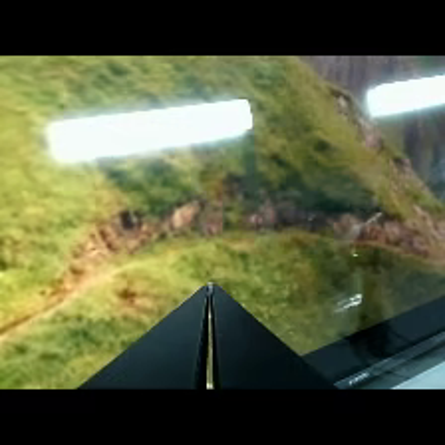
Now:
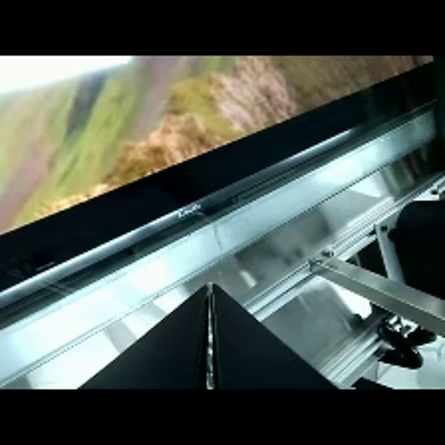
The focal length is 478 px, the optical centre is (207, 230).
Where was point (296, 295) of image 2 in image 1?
out of view
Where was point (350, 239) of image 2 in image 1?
out of view
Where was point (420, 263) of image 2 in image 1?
out of view
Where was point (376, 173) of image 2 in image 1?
out of view
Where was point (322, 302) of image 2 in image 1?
out of view
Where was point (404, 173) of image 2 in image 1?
out of view
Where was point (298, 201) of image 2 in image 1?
out of view
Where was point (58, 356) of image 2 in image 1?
out of view
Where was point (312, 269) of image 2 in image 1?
out of view
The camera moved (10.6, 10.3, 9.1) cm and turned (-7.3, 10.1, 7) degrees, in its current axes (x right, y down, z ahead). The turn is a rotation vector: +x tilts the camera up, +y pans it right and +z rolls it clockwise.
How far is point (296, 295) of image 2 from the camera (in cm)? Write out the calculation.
In image 1: out of view, so can't triangulate
Estimated depth ≈ 53.1 cm
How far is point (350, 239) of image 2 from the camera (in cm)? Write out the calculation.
In image 1: out of view, so can't triangulate
Estimated depth ≈ 57.8 cm
